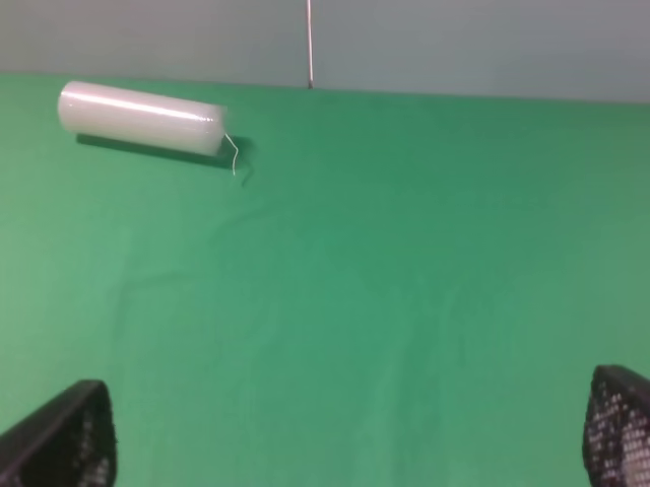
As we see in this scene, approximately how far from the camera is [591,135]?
657mm

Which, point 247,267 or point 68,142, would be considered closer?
point 247,267

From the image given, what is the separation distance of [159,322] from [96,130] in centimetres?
22.7

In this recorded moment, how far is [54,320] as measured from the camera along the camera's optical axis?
46.3 cm

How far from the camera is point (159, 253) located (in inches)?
20.25

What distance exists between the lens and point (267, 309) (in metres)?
0.477

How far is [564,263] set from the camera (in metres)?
0.526

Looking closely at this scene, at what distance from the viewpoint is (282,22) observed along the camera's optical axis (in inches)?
25.34

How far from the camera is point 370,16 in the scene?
2.089ft

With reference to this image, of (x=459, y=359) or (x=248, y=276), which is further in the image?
(x=248, y=276)

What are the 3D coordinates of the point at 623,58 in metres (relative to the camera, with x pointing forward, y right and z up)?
(0.663, 0.315, 0.198)

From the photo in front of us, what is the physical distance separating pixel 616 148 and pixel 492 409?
13.93 inches

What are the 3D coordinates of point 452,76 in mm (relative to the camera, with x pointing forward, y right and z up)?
(682, 138, 185)

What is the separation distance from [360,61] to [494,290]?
308 mm

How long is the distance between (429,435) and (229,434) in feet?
0.431

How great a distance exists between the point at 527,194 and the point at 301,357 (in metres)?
0.281

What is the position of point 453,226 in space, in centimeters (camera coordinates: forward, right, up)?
(55.1, 11.3, 1.6)

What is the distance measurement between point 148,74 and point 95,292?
310mm

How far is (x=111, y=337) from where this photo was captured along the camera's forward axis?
0.454m

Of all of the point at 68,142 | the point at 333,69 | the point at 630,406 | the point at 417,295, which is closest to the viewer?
the point at 630,406

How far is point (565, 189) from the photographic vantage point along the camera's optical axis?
594 millimetres

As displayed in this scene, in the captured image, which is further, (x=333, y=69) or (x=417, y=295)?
(x=333, y=69)

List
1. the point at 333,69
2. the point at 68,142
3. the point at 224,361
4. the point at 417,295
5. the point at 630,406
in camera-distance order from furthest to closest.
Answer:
the point at 333,69 > the point at 68,142 > the point at 417,295 > the point at 224,361 > the point at 630,406
